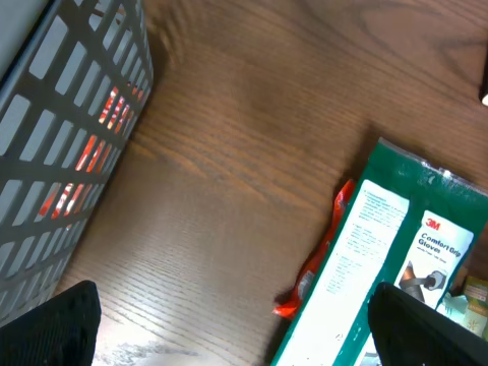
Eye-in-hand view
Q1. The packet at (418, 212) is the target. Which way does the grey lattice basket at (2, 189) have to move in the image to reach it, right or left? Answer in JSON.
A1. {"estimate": "right"}

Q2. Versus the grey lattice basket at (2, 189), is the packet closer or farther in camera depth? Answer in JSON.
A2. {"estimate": "farther"}

